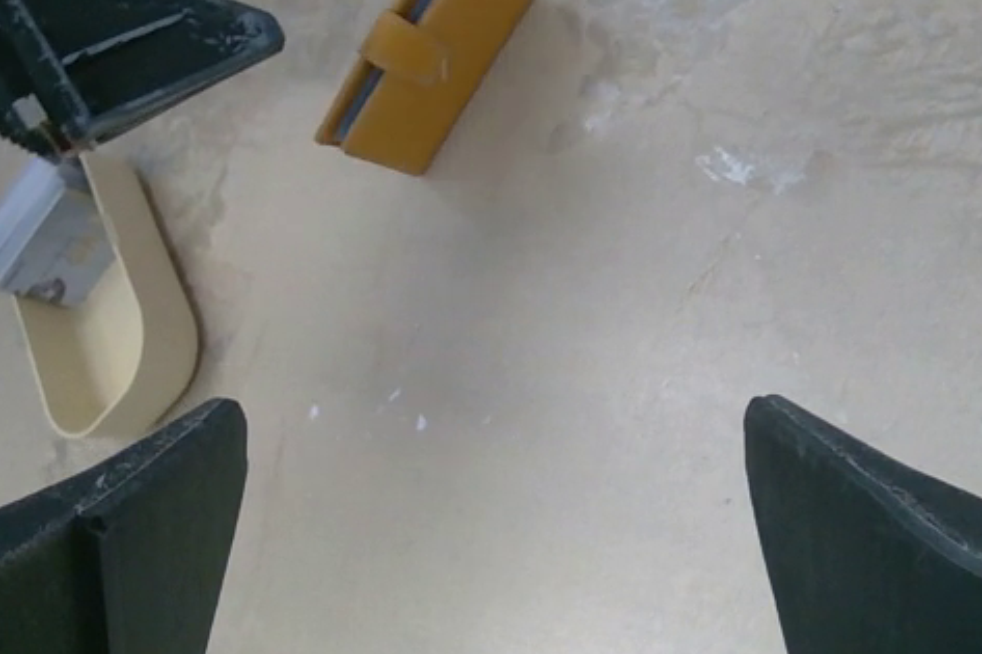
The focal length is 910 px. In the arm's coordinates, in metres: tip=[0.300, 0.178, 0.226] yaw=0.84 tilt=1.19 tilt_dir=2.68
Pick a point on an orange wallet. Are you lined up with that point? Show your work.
Orange wallet: pixel (439, 36)
Where the gripper would land if lowered vertically: (833, 469)
Error right in the image ≈ -0.136 m
Error up in the image ≈ 0.187 m
Image right, in the arm's axes = (cos(yaw), sin(yaw)) = (cos(0.84), sin(0.84)) = (0.667, 0.745)
Image up, in the arm's axes = (-sin(yaw), cos(yaw)) = (-0.745, 0.667)
Move = error right × image right + error up × image up = -0.136 × (0.667, 0.745) + 0.187 × (-0.745, 0.667) = (-0.230, 0.023) m
Target = tip + move = (0.300, 0.178) + (-0.230, 0.023) = (0.070, 0.201) m
Length of the move = √((-0.230)² + 0.023²) = 0.231 m
Lined up (within 0.02 m)? 0.231 ≥ 0.02, so no
